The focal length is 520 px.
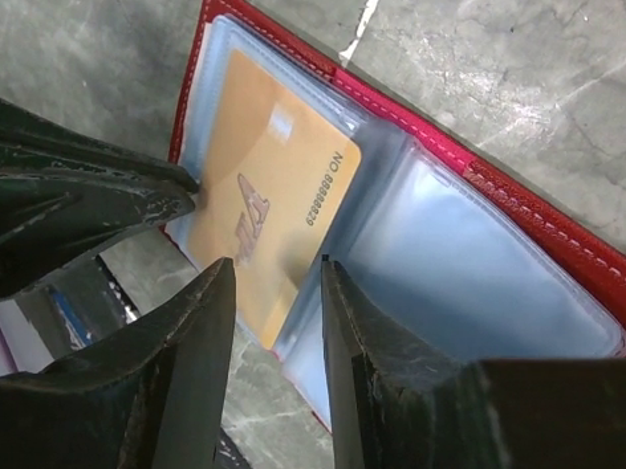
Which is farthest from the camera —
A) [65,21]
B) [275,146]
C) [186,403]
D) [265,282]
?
[65,21]

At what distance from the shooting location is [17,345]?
1.311 ft

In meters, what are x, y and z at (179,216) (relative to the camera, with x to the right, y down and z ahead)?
(-0.047, -0.006, 0.183)

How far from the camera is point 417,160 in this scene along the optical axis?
0.428ft

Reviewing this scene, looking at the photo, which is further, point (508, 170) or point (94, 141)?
point (94, 141)

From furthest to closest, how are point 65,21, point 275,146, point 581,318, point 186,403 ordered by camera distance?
point 65,21 > point 275,146 > point 581,318 > point 186,403

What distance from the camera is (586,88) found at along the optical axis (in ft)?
0.344

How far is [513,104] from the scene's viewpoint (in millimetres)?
115

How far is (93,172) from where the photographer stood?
0.160 metres

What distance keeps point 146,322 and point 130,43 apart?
0.485ft

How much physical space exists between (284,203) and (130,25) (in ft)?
0.356

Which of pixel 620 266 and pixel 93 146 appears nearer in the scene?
pixel 620 266

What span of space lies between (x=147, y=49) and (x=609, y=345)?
0.179m

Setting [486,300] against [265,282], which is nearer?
[486,300]

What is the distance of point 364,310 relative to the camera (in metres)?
0.104

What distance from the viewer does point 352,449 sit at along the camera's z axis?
0.082 meters

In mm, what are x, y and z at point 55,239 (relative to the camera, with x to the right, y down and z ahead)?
(-90, 2, 179)

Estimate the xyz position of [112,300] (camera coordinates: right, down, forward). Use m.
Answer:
(-0.106, 0.035, 0.273)

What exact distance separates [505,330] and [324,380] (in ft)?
0.216

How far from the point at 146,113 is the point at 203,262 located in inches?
2.66

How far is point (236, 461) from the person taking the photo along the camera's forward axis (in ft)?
0.765

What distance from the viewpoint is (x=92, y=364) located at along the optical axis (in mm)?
75

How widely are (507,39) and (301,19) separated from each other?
6.0cm
